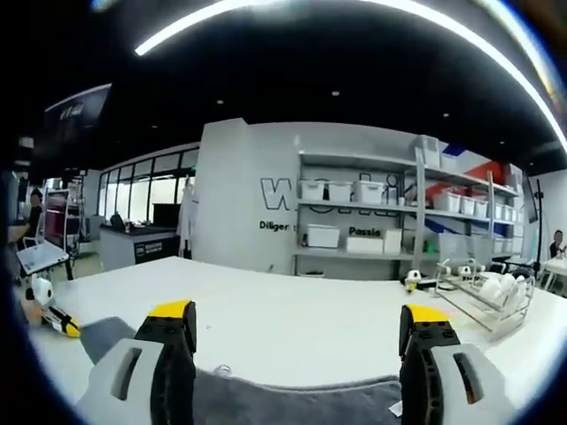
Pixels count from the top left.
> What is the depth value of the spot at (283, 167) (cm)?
273.0cm.
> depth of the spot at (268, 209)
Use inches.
108.3in.
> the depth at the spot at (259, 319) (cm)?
52.4cm.
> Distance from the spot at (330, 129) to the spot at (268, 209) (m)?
1.568m.
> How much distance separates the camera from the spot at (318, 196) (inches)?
86.3in.
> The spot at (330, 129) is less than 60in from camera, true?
No.
